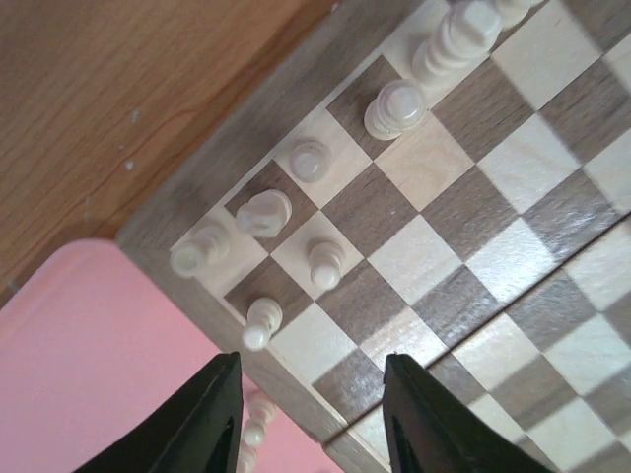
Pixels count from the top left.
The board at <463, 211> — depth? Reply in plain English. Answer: The range from the camera to the board at <463, 211> is 16 cm.
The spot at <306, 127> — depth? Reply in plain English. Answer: The range from the camera to the spot at <306, 127> is 16 cm.
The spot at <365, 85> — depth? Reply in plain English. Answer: The range from the camera to the spot at <365, 85> is 16 cm.
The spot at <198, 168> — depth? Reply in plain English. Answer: The range from the camera to the spot at <198, 168> is 17 cm.
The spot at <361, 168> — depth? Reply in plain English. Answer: The range from the camera to the spot at <361, 168> is 16 cm.
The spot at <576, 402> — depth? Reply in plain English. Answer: The range from the camera to the spot at <576, 402> is 18 cm.
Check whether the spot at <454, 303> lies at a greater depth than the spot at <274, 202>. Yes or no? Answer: Yes.
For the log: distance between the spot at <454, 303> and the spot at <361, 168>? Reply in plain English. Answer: Straight-line distance, the spot at <454, 303> to the spot at <361, 168>: 7 cm.
